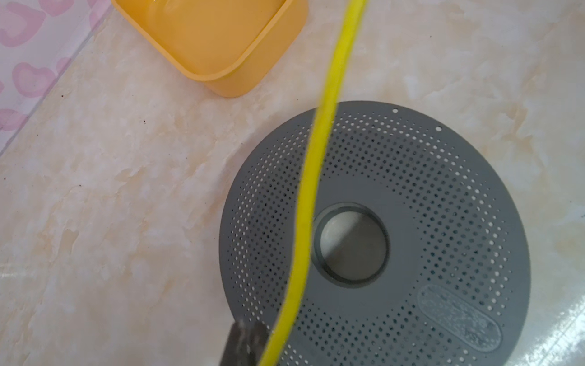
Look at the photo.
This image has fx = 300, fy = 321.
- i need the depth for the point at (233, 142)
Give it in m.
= 0.333
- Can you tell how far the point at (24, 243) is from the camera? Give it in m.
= 0.383
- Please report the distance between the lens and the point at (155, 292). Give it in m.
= 0.323
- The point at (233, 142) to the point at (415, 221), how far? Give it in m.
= 0.199
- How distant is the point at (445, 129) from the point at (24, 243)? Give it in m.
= 0.521
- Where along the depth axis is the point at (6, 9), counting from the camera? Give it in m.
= 0.355
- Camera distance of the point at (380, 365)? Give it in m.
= 0.205
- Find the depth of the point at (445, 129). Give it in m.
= 0.220
